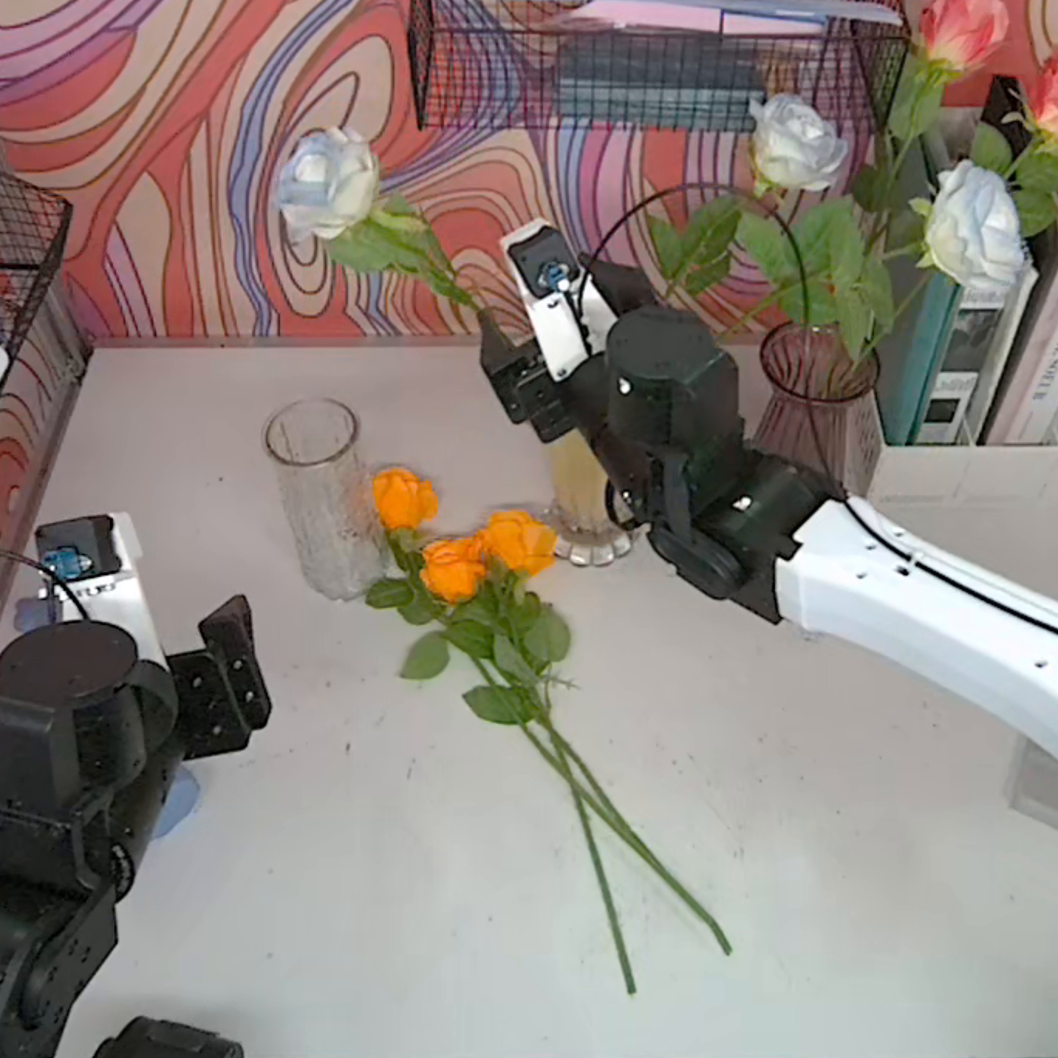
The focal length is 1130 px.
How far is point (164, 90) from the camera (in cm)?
103.7
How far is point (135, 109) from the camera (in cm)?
105.3
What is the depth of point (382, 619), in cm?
100.3
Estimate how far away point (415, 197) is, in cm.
112.0
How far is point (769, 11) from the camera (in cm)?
84.1
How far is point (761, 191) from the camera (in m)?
0.818
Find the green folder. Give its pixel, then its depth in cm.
(925, 299), 89.7 cm
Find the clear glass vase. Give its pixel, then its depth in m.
(325, 488), 0.906 m
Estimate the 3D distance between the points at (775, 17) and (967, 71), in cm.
15.8
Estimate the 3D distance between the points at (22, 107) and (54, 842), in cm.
79.2
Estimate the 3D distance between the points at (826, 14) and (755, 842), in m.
0.635
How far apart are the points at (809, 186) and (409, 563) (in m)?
0.482
